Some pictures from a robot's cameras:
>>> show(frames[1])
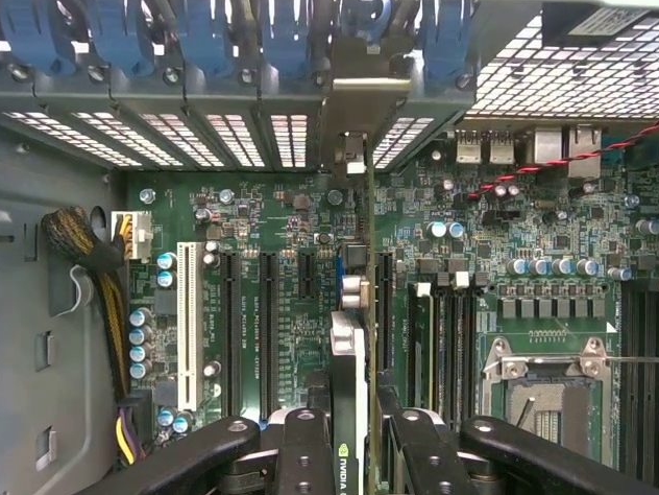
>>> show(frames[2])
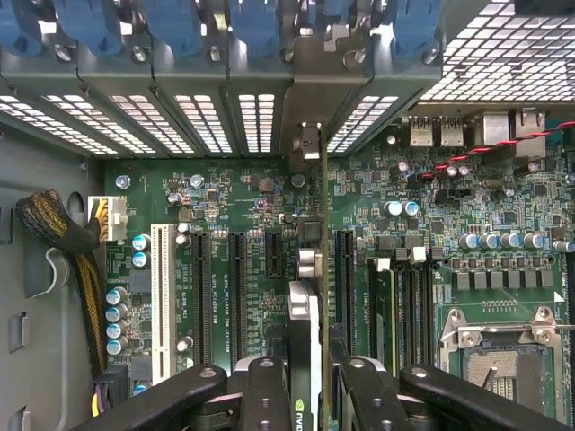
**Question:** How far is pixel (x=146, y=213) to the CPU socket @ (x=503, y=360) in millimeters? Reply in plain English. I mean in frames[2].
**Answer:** From pixel (x=146, y=213) to the CPU socket @ (x=503, y=360) it is 229 millimetres.

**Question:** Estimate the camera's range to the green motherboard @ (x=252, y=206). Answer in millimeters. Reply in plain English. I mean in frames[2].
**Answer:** In camera coordinates, the green motherboard @ (x=252, y=206) has a depth of 208 millimetres.

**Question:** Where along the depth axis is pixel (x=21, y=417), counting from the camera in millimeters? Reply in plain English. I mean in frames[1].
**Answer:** Relative to the camera, pixel (x=21, y=417) sits at a depth of 149 millimetres.

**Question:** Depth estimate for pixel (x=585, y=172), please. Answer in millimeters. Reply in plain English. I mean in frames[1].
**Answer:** The depth of pixel (x=585, y=172) is 204 millimetres.

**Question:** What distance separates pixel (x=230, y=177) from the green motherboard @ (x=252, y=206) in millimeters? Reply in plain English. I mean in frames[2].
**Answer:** Taking depth into account, pixel (x=230, y=177) and the green motherboard @ (x=252, y=206) are 22 millimetres apart.

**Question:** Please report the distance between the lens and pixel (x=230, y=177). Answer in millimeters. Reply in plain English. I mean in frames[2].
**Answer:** The range from the camera to pixel (x=230, y=177) is 208 millimetres.

